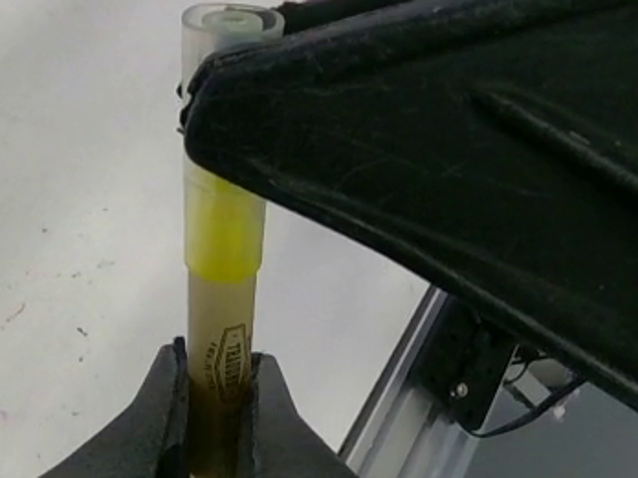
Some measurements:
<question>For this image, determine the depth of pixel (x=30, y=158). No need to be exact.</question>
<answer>approx. 42 centimetres</answer>
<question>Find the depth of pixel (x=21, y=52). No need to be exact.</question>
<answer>approx. 43 centimetres</answer>
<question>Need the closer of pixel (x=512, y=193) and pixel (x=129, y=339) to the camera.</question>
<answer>pixel (x=512, y=193)</answer>
